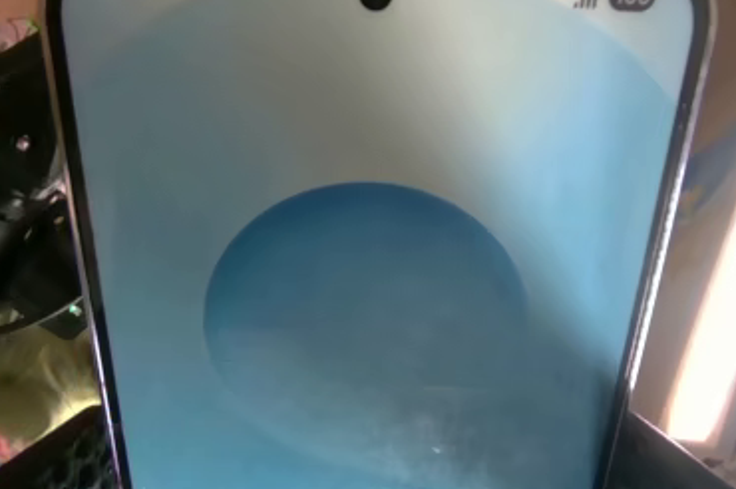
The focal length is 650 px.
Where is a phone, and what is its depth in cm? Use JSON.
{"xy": [374, 116], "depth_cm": 7.2}
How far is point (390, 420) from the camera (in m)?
0.086
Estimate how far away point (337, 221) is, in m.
0.076
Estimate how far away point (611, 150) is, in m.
0.073
